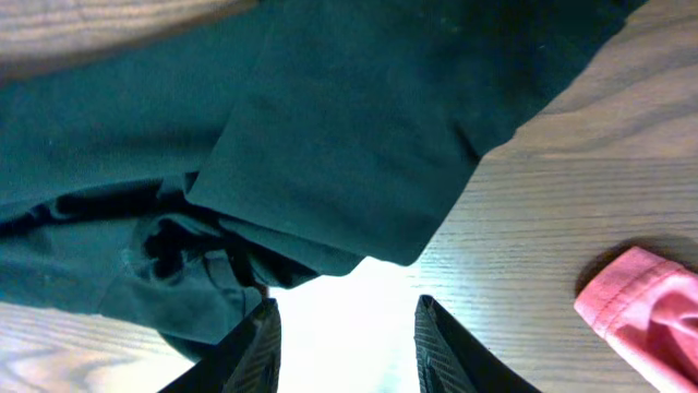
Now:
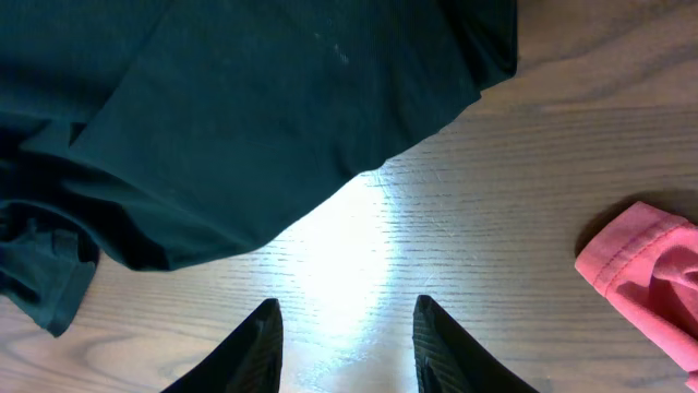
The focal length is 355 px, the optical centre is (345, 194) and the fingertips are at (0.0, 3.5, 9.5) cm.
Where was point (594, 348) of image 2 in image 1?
[595, 388]
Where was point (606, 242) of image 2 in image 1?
[605, 285]
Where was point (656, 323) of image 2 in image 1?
[655, 366]
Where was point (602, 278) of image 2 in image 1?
[601, 320]
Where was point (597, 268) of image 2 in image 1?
[595, 309]
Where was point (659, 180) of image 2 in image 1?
[653, 227]
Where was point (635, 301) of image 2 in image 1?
[633, 344]
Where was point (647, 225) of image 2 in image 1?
[643, 269]
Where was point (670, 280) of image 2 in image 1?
[667, 324]
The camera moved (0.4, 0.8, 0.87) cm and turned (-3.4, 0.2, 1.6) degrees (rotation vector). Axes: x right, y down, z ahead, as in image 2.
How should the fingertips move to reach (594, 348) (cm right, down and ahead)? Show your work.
In image 1: (595, 388)
Lens distortion: small
With the camera's turn undone = (595, 388) rotated by (3.4, -0.2, -1.6) degrees = (591, 354)
Disparity in y = 354 − 348 = 6 px, too small to triangulate
Depth by eye ≈ 21.6 cm
Right of the camera ≈ 15.4 cm
Down from the camera ≈ 9.5 cm
Offset = (right, down, depth) − fingertips = (15.4, 9.5, 21.6) − (0.0, 3.5, 9.5) = (15.4, 6.0, 12.1) cm
Would the fingertips close on that exact spot? no
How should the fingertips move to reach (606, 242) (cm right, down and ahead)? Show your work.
In image 1: (605, 285)
Lens distortion: small
With the camera's turn undone = (605, 285) rotated by (3.4, -0.2, -1.6) degrees = (602, 256)
Disparity in y = 256 − 242 = 14 px
Pixels from centre = 256 − 194 = 62 px
Depth = (focal length × move down − pixels from centre × move ahead) ÷ disparity = (355 × 0.8 − 62 × 0.87) ÷ 14 = (284 − 53.94) ÷ 14 = 230.06 ÷ 14 = 16.4 cm
Right of the camera = (x − centre x) × depth ÷ focal length = (606 − 345) × 16.4 ÷ 355 = 12.1 cm
Down from the camera = (y − centre y) × depth ÷ focal length = (242 − 194) × 16.4 ÷ 355 = 2.2 cm
Offset = (right, down, depth) − fingertips = (12.1, 2.2, 16.4) − (0.0, 3.5, 9.5) = (12.1, -1.3, 6.9) cm
Would the fingertips close on that exact spot? no
